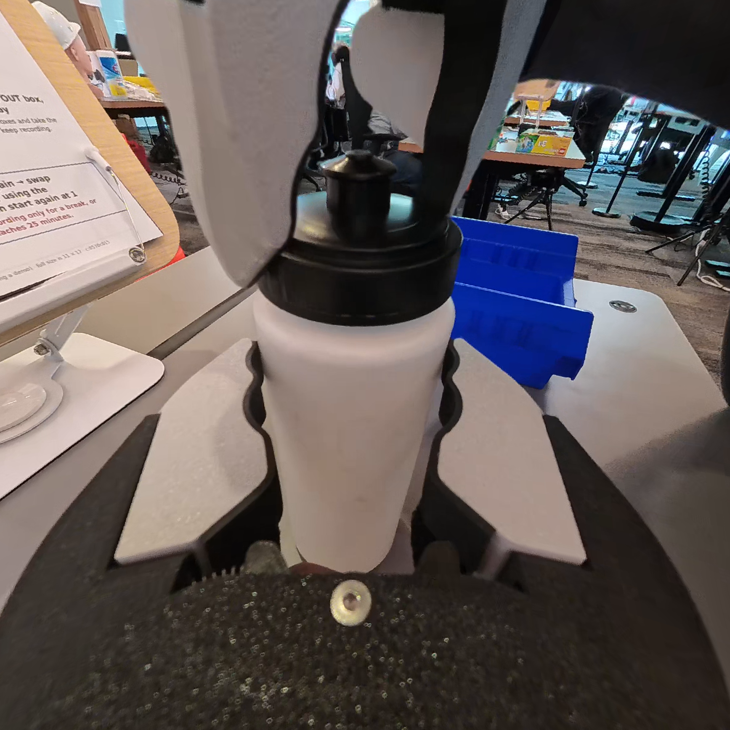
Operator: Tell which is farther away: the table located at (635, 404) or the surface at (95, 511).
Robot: The table located at (635, 404)
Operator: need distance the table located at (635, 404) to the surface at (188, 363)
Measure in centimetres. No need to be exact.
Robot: About 47 cm
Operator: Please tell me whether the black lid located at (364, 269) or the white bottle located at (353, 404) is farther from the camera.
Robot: The white bottle
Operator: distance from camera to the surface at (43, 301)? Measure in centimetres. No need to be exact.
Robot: About 21 cm
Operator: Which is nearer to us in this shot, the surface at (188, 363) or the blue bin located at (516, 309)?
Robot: The blue bin located at (516, 309)
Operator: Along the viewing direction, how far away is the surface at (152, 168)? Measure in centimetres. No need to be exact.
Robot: About 400 cm
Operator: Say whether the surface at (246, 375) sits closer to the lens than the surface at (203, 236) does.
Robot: Yep
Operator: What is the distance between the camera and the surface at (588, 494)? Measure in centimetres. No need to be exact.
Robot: About 7 cm
